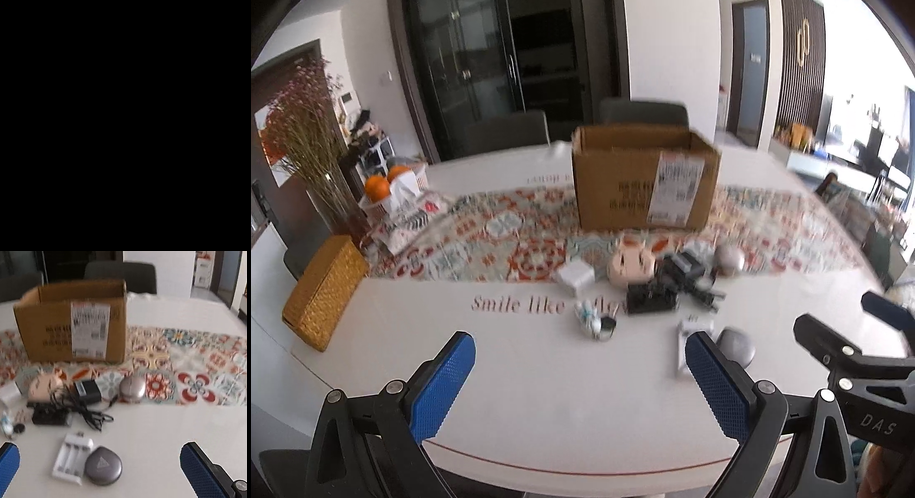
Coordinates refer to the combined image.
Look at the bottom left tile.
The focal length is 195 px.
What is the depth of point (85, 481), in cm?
26.7
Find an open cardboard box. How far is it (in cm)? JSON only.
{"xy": [75, 326], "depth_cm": 37.6}
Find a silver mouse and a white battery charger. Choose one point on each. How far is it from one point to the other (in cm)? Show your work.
Silver mouse: pixel (132, 388), depth ≈ 35.2 cm
White battery charger: pixel (72, 459), depth ≈ 28.8 cm
Difference across the image ≈ 15.0 cm
Depth difference = 35.2 − 28.8 = 6.4 cm
Total distance = √(difference across the image² + depth difference²) = √(15.0² + 6.4²) = 16.3 cm
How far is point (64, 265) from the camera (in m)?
2.99
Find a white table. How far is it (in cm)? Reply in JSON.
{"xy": [191, 424], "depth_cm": 32.1}
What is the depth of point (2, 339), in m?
0.57
